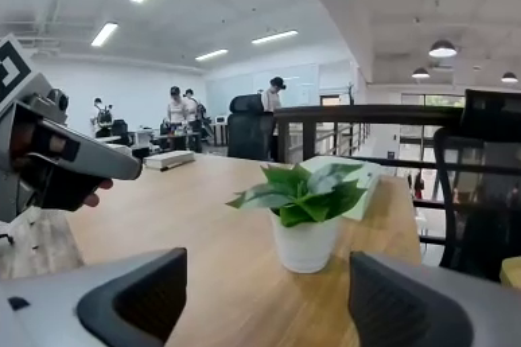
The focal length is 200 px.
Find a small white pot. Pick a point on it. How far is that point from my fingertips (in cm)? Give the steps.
Where the fingertips would meet: at (255, 249), depth ≈ 10.7 cm
Small white pot: at (306, 242), depth ≈ 25.0 cm
Forward = object depth - fingertip depth = 25.0 - 10.7 = 14.3 cm
Right of the fingertips ≈ 5.7 cm
Down from the fingertips ≈ 6.2 cm
Total distance = √(forward² + right² + down²) = √(14.3² + 5.7² + 6.2²) = 16.6 cm
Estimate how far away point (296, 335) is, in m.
0.168
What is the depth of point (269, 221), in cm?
41.6
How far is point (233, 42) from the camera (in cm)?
571.7
